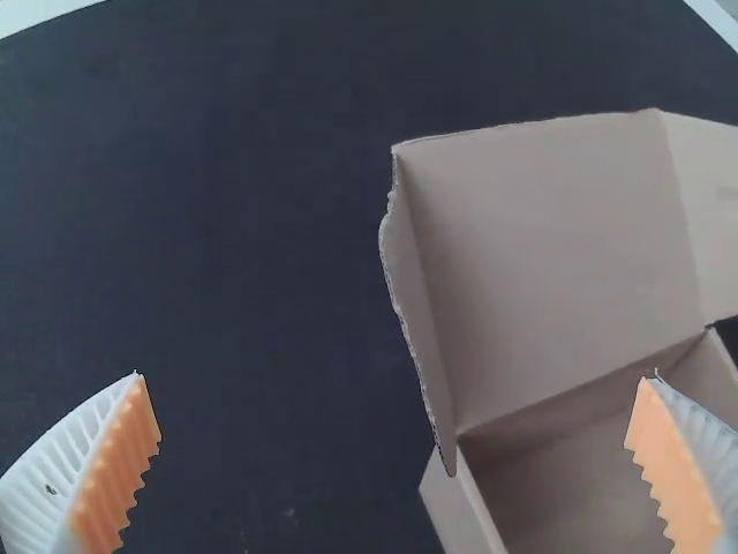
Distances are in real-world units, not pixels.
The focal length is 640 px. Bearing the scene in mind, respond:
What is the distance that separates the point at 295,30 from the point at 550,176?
1.327 ft

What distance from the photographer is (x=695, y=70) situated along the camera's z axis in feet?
2.100

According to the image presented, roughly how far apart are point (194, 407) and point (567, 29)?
0.563 m

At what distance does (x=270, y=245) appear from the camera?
1.435 feet

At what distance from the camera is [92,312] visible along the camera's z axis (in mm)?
391

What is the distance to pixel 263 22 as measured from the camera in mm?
594

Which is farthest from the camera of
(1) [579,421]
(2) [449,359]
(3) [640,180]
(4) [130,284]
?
(4) [130,284]

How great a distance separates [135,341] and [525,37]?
494 mm

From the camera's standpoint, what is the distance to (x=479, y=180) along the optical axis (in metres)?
0.278

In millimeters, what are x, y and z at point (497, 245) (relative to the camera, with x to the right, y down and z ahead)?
(44, -19, 281)

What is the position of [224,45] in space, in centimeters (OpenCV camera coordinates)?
(-17.2, -24.0, 56.7)

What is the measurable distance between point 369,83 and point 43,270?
12.83 inches

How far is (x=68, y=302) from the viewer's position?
0.393 m

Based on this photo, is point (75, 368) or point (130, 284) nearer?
point (75, 368)

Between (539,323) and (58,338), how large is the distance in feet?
1.020

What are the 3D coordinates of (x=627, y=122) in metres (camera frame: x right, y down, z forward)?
(0.121, -0.087, 0.306)

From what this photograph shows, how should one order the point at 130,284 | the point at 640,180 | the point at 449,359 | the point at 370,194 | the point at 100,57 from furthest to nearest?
the point at 100,57, the point at 370,194, the point at 130,284, the point at 640,180, the point at 449,359

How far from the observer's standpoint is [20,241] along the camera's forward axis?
0.416 m

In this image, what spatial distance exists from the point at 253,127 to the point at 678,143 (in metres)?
0.338

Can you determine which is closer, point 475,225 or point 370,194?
point 475,225

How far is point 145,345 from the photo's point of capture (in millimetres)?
383

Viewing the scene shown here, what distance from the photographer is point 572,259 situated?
11.52 inches

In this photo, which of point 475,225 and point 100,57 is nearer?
point 475,225
